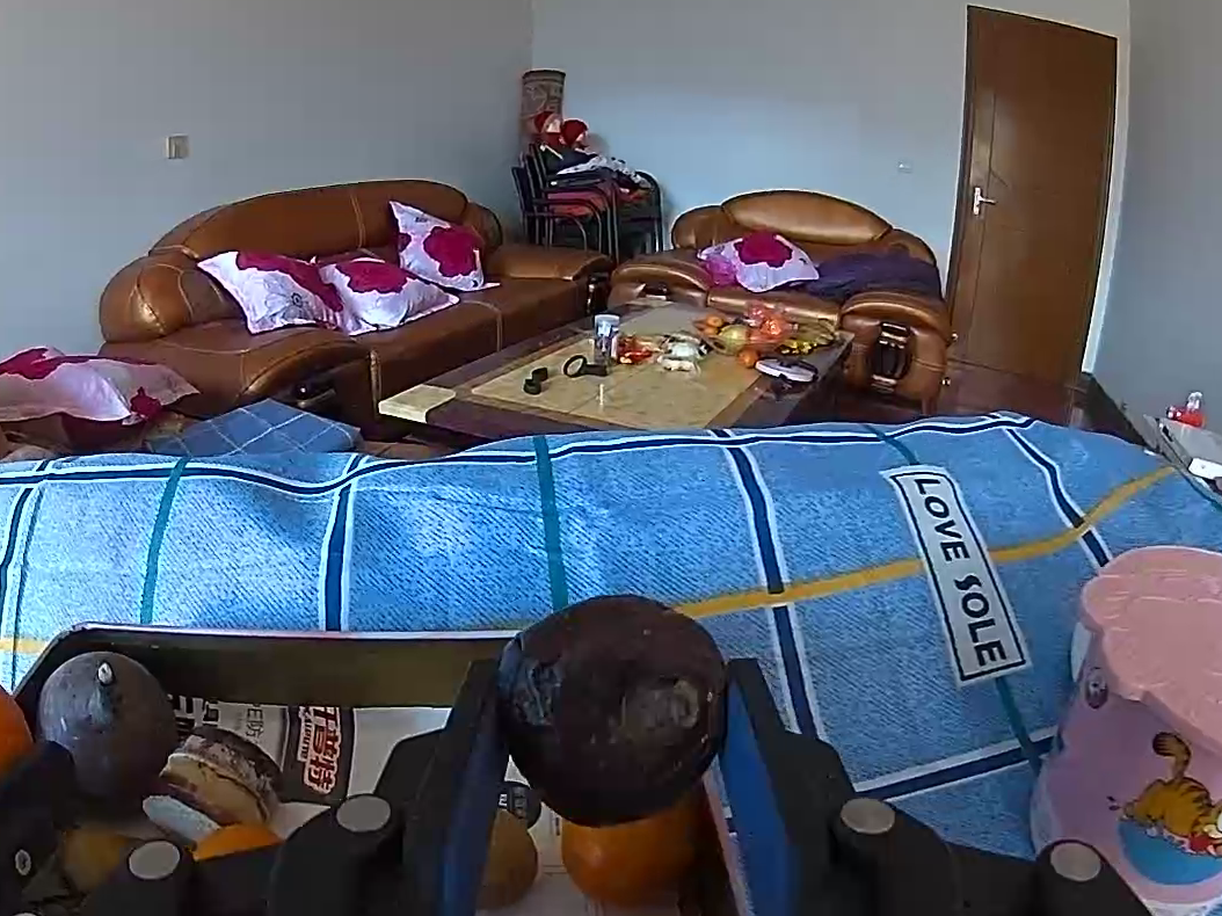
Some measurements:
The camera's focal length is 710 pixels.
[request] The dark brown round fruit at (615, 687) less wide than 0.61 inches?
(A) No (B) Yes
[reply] A
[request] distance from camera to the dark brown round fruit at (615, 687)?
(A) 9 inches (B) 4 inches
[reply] B
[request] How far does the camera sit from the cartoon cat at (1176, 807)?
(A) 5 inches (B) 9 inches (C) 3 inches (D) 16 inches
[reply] A
